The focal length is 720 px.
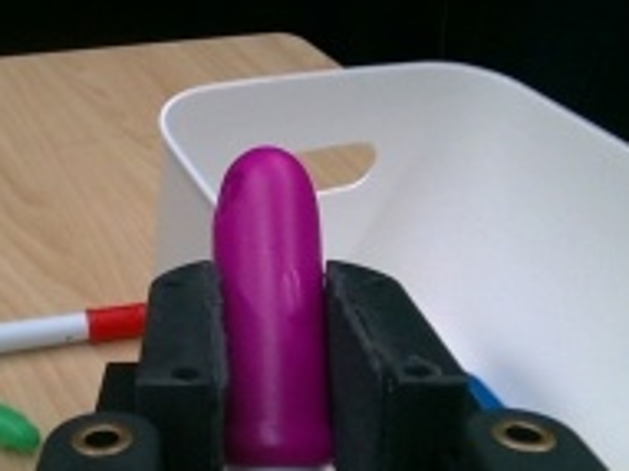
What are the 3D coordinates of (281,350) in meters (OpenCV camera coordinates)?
(-0.005, 0.015, 0.096)

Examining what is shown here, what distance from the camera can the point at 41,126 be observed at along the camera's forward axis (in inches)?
20.02

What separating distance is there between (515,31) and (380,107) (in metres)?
1.40

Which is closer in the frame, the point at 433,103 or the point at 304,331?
the point at 304,331

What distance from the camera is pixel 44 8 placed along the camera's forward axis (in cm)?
102.6

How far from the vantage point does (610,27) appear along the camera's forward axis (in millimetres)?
1552

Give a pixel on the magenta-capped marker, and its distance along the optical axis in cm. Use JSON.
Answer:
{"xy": [271, 321], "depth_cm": 9.8}

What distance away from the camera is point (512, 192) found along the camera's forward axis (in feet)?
1.15

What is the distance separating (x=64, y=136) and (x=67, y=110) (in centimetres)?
4.2

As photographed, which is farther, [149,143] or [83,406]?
[149,143]

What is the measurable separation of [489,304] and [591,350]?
2.13 inches

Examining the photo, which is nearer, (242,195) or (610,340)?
(242,195)

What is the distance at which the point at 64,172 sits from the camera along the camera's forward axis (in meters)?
0.47

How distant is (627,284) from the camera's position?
31.6 centimetres

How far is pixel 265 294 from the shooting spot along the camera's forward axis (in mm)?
100

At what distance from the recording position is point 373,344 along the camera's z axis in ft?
0.27

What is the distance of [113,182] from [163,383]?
16.67 inches

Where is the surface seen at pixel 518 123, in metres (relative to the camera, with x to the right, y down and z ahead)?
(0.090, -0.050, 0.342)
